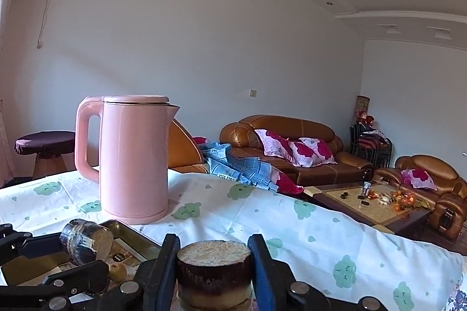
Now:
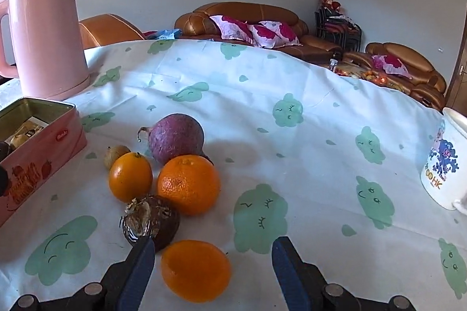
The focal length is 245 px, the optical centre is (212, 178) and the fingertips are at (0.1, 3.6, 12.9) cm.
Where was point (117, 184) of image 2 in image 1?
out of view
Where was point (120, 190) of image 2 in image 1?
out of view
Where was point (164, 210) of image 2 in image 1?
out of view
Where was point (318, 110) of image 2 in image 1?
[367, 270]
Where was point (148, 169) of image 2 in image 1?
out of view
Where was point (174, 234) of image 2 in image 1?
out of view
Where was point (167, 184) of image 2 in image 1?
out of view
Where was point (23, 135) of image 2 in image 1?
[113, 258]
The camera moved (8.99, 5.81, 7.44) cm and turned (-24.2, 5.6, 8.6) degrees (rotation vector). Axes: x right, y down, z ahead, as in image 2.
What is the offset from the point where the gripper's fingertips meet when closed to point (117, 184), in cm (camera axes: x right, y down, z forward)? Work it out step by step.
Match in image 1: out of view, so can't triangulate
Estimated depth ≈ 17.3 cm
Right of the camera ≈ -7.0 cm
Down from the camera ≈ 0.5 cm
From the fingertips = (right, down, depth) − fingertips = (-7.0, 0.5, 17.3) − (0.1, 3.6, 12.9) = (-7.1, -3.1, 4.4) cm
Between the fingers? no
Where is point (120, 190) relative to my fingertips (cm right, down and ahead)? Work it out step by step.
Match in image 1: out of view, so can't triangulate
Estimated depth ≈ 17.4 cm
Right of the camera ≈ -6.8 cm
Down from the camera ≈ 0.9 cm
From the fingertips = (right, down, depth) − fingertips = (-6.8, 0.9, 17.4) − (0.1, 3.6, 12.9) = (-6.9, -2.7, 4.5) cm
Between the fingers? no
